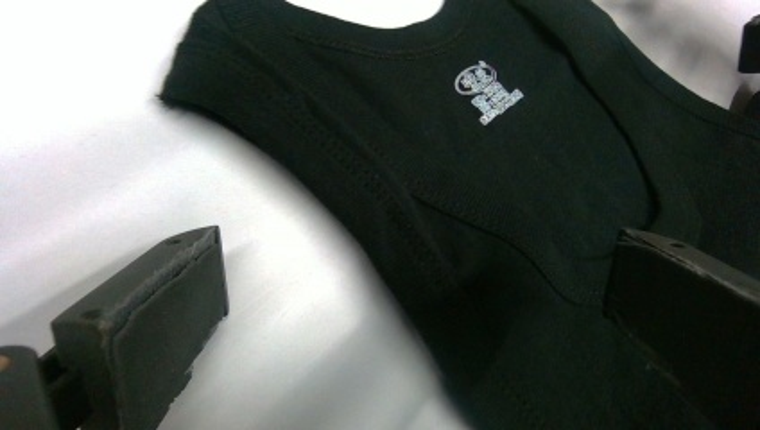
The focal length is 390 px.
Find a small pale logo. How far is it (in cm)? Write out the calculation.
Position in the image: (484, 92)
Edges: (471, 66), (504, 111)
Size in the image = √((504 - 471)² + (111 - 66)²) = 56 px
Physical size ≈ 2.3 cm
Depth = focal length · physical size / size in the image = 390 · 2.3 / 56 = 16.0 cm
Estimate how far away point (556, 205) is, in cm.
14.6
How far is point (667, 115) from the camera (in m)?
0.193
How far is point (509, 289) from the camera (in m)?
0.124
